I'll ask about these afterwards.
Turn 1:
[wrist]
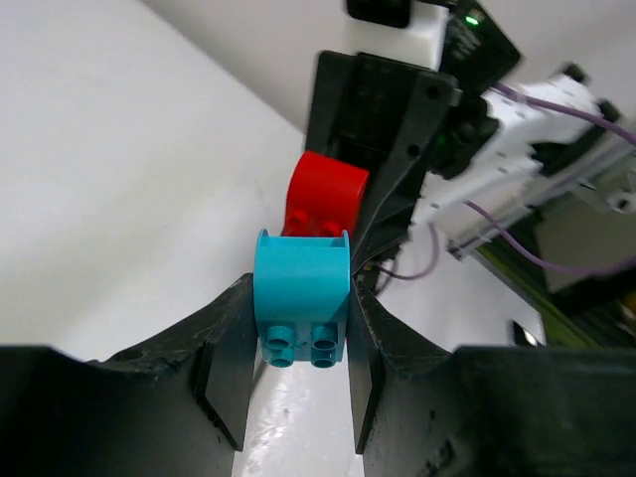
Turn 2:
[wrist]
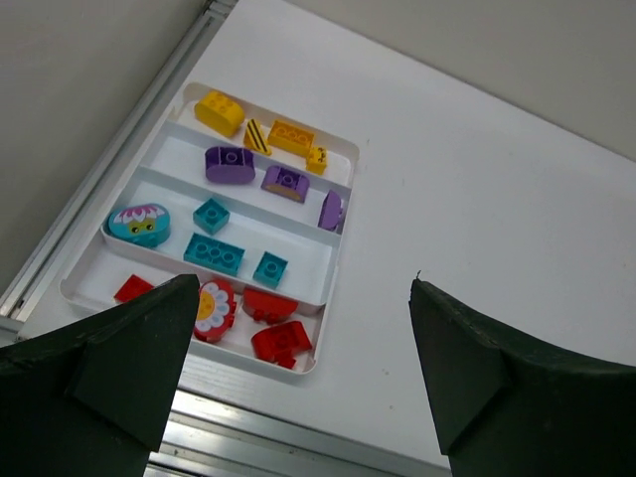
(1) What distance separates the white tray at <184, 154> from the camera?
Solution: around 0.520 meters
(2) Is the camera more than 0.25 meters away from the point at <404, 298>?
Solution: yep
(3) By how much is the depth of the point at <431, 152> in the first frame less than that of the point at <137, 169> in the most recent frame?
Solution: 0.231 meters
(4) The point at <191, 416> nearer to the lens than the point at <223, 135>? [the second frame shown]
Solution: yep
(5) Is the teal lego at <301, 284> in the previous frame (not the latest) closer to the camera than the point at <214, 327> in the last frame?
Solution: yep
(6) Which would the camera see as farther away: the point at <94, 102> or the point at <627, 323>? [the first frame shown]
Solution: the point at <627, 323>
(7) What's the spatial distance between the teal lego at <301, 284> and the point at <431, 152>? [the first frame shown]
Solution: around 0.142 meters
